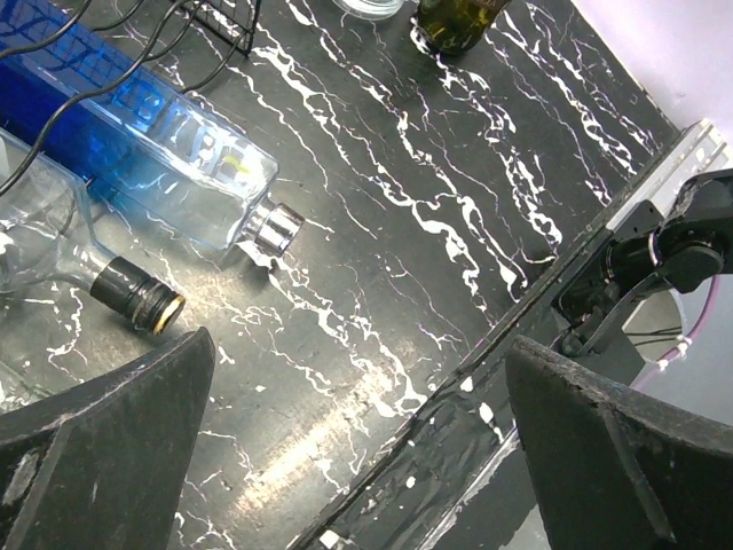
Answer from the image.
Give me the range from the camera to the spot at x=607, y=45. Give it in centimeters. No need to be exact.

63 centimeters

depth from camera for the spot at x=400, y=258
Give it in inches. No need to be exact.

17 inches

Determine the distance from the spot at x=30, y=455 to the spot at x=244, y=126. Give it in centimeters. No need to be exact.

38 centimeters

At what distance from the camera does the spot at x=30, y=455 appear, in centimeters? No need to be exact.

7 centimeters

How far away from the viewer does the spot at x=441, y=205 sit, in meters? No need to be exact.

0.47 meters

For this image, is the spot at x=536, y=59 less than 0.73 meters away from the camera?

yep

